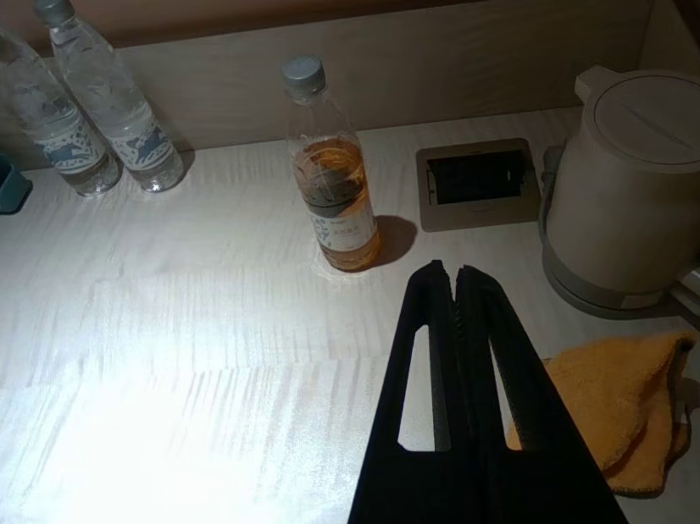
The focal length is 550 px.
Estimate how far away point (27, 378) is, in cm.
56.7
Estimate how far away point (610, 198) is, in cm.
42.3
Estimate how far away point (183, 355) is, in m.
0.56
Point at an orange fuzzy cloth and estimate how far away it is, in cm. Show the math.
Position in the image: (613, 375)
Edge pixels: (619, 338), (634, 494)
Size in pixels = √((634 - 619)² + (494 - 338)²) = 157 px
Real size ≈ 12.5 cm
Distance from the camera = focal length · real size / size in pixels = 550 · 12.5 / 157 = 43.8 cm
